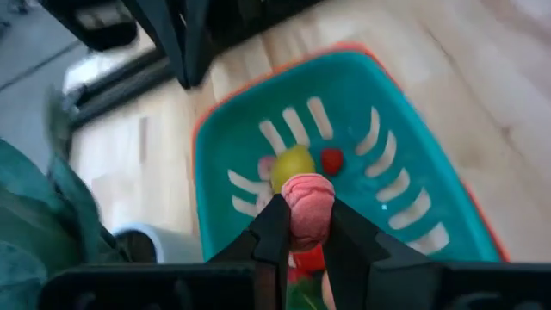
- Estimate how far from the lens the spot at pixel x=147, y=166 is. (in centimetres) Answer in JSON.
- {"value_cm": 37.9}
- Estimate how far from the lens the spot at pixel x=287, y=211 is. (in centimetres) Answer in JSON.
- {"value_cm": 8.9}
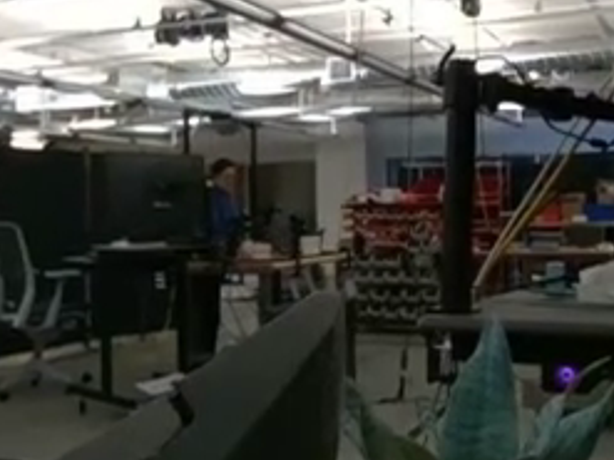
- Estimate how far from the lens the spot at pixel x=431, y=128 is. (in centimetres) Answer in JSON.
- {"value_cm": 536.3}
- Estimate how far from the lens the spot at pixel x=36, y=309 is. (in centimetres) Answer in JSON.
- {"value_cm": 467.0}
